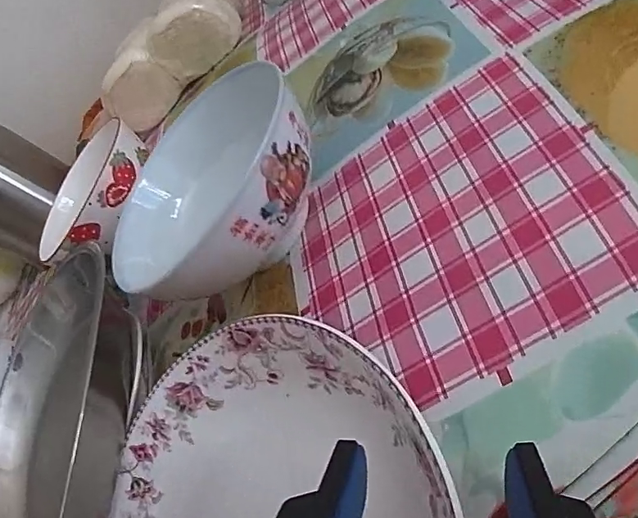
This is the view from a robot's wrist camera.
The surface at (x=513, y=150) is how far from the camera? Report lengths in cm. 16.6
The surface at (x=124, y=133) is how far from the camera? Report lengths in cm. 31.1
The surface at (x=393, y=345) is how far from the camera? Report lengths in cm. 16.3
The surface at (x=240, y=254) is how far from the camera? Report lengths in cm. 18.2
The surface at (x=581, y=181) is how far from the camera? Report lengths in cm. 14.2
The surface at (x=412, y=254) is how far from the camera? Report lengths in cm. 17.6
